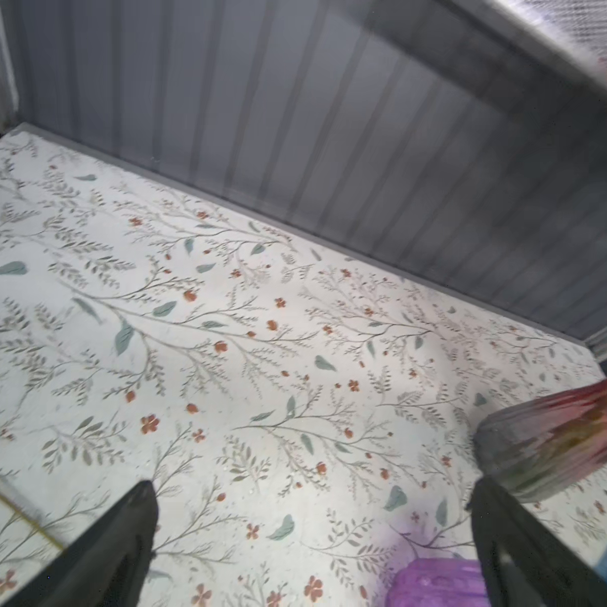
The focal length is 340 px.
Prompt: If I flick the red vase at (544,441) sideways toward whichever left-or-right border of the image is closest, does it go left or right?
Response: Right

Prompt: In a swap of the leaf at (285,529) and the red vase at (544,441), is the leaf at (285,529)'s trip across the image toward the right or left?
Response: Right

